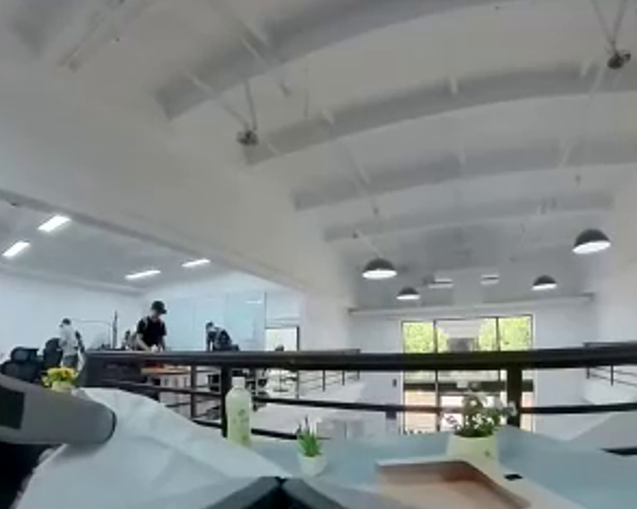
<question>Which has more distance from the camera: the spot at <386, 304> or the spot at <24, 196>?</question>
<answer>That would be the spot at <386, 304>.</answer>
<question>Which has more distance from the camera: the spot at <534, 377> or the spot at <319, 94>?</question>
<answer>That would be the spot at <534, 377>.</answer>
<question>Which has more distance from the camera: the spot at <499, 440> or the spot at <501, 76>?</question>
<answer>That would be the spot at <501, 76>.</answer>
